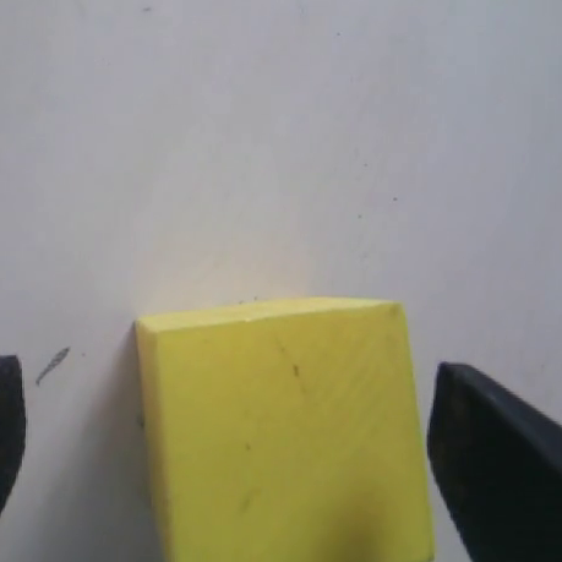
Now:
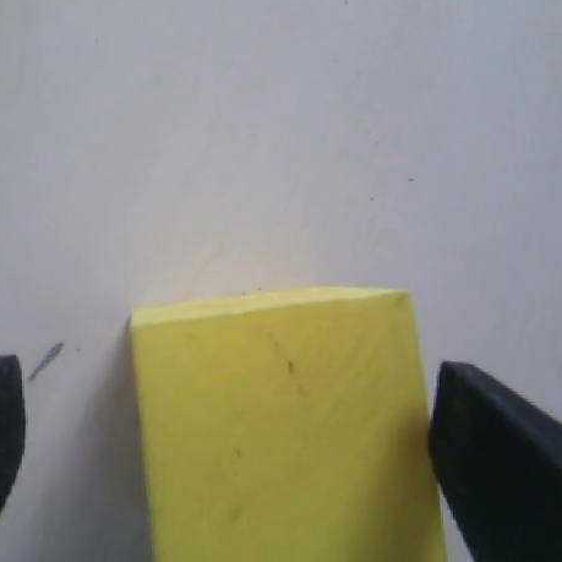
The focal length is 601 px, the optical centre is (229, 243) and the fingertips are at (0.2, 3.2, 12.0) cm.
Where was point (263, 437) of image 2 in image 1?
[271, 434]
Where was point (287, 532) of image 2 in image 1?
[292, 520]
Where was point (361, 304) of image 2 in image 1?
[358, 313]
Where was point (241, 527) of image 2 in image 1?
[251, 515]
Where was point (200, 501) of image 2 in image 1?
[213, 492]
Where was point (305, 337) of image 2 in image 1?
[309, 343]
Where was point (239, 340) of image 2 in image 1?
[250, 345]
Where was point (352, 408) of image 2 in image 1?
[350, 410]
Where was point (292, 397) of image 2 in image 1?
[297, 398]
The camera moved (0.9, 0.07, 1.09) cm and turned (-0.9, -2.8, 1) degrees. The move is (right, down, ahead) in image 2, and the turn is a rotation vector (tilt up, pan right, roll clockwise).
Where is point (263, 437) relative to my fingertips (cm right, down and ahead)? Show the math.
Same point in image 1: (271, 434)
Lens distortion: small
Corrected for the turn = (271, 434) rotated by (0.9, 2.8, -1) degrees = (304, 424)
Shift in x = 304 - 263 = 41 px
Pixels from centre = 304 - 229 = 75 px
Depth = (focal length * move right - pixels from centre * move ahead) / shift = (601 * 0.9 - 75 * 1.09) / 41 = (540.9 - 81.75) / 41 = 459.15 / 41 = 11.2 cm
Right of the camera = (x - centre x) * depth / focal length = (263 - 229) * 11.2 / 601 = 0.6 cm
Down from the camera = (y - centre y) * depth / focal length = (437 - 243) * 11.2 / 601 = 3.6 cm
Offset = (right, down, depth) - fingertips = (0.6, 3.6, 11.2) - (0.2, 3.2, 12.0) = (0.4, 0.4, -0.8) cm
Between the fingers? yes
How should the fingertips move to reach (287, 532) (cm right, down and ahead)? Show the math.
Same point in image 1: (292, 520)
Lens distortion: small
Corrected for the turn = (292, 520) rotated by (0.9, 2.8, -1) degrees = (326, 509)
Shift in x = 326 - 287 = 39 px
Pixels from centre = 326 - 229 = 97 px
Depth = (focal length * move right - pixels from centre * move ahead) / shift = (601 * 0.9 - 97 * 1.09) / 39 = (540.9 - 105.73) / 39 = 435.17 / 39 = 11.2 cm
Right of the camera = (x - centre x) * depth / focal length = (287 - 229) * 11.2 / 601 = 1.1 cm
Down from the camera = (y - centre y) * depth / focal length = (532 - 243) * 11.2 / 601 = 5.4 cm
Offset = (right, down, depth) - fingertips = (1.1, 5.4, 11.2) - (0.2, 3.2, 12.0) = (0.9, 2.2, -0.8) cm
Between the fingers? maybe
